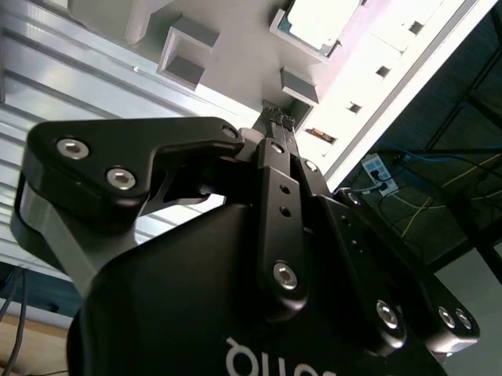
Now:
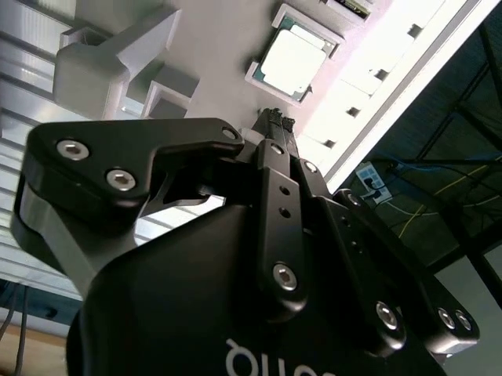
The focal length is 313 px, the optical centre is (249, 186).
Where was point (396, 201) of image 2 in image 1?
[402, 194]
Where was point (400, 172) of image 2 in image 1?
[407, 164]
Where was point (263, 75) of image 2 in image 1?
[290, 25]
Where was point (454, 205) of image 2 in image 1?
[462, 198]
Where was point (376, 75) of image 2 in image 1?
[409, 29]
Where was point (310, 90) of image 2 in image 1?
[339, 43]
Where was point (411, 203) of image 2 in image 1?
[418, 195]
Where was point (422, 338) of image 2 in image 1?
on the gripper
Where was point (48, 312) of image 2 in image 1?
[49, 307]
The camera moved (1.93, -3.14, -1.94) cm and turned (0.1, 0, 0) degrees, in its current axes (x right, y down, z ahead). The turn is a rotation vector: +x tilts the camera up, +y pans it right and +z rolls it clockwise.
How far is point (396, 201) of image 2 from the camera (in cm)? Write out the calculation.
In image 1: (402, 194)
Lens distortion: small
Corrected for the turn = (402, 194) rotated by (-0.1, 0, 0) degrees = (402, 195)
Shift in x = 402 - 396 = 6 px, too small to triangulate
Depth ≈ 140.1 cm
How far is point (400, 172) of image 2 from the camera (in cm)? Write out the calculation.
In image 1: (407, 164)
Lens distortion: small
Corrected for the turn = (407, 164) rotated by (-0.1, 0, 0) degrees = (407, 165)
Shift in x = 407 - 400 = 7 px, too small to triangulate
Depth ≈ 128.1 cm
